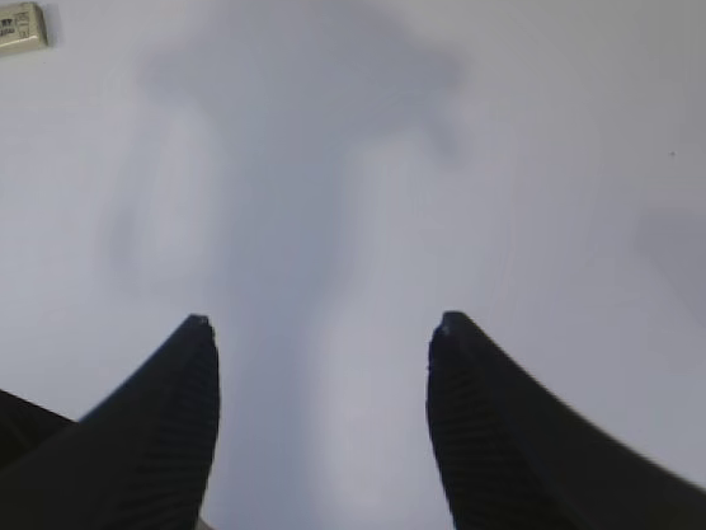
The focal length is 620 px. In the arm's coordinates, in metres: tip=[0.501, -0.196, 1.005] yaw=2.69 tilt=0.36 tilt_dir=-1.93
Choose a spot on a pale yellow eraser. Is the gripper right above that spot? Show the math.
Pale yellow eraser: pixel (10, 28)
Spot straight below the gripper: (325, 222)
Gap right in the picture ≈ -0.164 m
Gap up in the picture ≈ 0.102 m
Picture right, in the arm's axes = (cos(yaw), sin(yaw)) = (cos(2.69), sin(2.69)) = (-0.900, 0.436)
Picture up, in the arm's axes = (-sin(yaw), cos(yaw)) = (-0.436, -0.900)
Move = gap right * picture right + gap up * picture up = -0.164 * (-0.900, 0.436) + 0.102 * (-0.436, -0.900) = (0.103, -0.163) m
Target = tip + move = (0.501, -0.196) + (0.103, -0.163) = (0.604, -0.359) m
Distance to move = sqrt(0.103^2 + (-0.163)^2) = 0.193 m
Lined up (within 0.02 m)? 0.193 >= 0.02, so no
